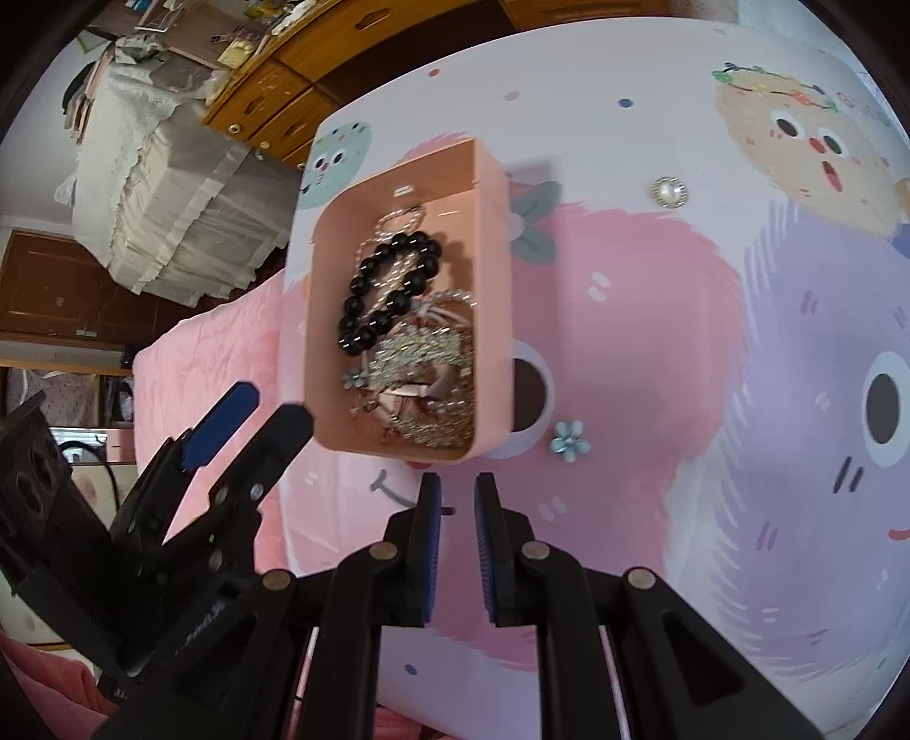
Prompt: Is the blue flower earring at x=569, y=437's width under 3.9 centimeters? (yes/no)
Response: Yes

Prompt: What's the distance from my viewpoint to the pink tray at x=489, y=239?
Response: It's 16.8 centimeters away.

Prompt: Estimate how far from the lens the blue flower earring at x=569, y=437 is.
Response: Roughly 17.9 centimeters.

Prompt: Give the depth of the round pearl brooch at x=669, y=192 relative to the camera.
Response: Maybe 15.1 centimeters.

